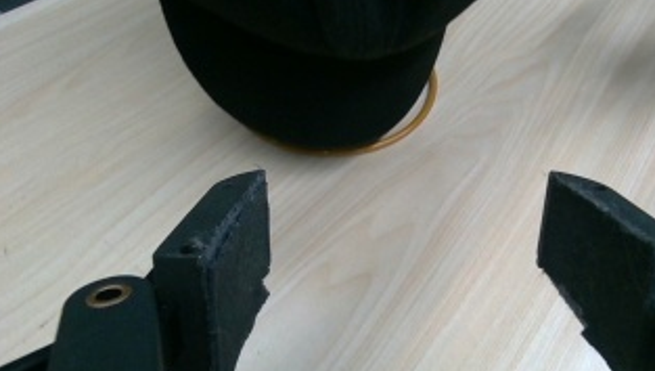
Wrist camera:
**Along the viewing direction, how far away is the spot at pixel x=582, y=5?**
Close to 15.9 inches.

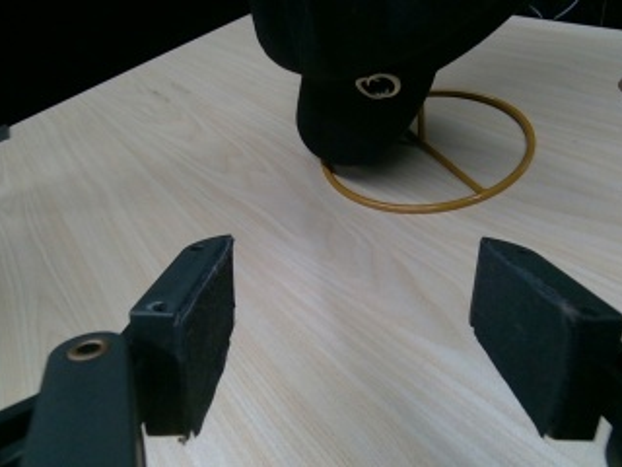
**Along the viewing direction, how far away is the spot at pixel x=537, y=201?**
Close to 10.5 inches.

